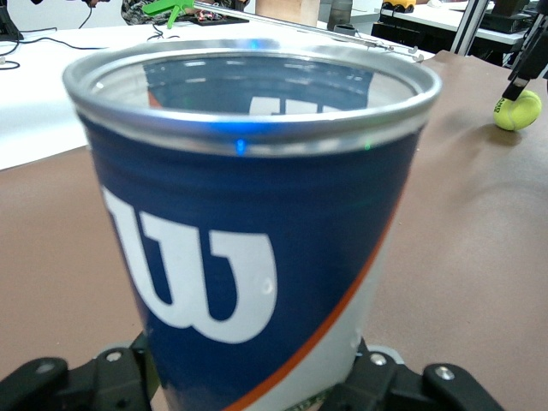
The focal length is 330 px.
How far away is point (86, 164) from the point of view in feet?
1.321

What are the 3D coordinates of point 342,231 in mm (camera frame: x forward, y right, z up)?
(73, 14, -5)

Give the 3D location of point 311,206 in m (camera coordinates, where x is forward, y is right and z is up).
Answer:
(0.067, 0.007, 0.000)

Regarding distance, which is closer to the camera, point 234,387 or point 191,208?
point 191,208

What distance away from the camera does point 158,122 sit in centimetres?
5.8

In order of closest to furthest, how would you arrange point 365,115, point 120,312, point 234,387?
point 365,115 → point 234,387 → point 120,312

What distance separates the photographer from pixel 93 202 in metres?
0.349

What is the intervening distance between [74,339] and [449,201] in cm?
40.5

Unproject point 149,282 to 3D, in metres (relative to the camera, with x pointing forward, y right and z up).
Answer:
(0.083, -0.032, -0.018)

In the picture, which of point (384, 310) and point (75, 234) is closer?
point (384, 310)

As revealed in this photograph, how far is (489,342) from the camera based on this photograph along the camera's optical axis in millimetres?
256

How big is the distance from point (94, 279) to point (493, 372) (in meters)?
0.315

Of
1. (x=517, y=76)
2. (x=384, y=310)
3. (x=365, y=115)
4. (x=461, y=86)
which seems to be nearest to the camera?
(x=365, y=115)

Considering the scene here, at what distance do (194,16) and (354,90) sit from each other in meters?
1.211

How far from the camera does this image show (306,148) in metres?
0.061

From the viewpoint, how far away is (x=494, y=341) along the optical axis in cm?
25.8

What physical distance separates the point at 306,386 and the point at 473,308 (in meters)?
0.250

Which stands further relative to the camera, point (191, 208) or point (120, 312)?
point (120, 312)

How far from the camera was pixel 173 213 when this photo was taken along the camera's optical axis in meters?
0.068

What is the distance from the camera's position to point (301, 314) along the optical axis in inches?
3.14

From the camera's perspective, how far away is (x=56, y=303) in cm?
25.3

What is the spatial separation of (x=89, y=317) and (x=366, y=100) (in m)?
0.247

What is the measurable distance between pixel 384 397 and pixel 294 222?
0.059 meters
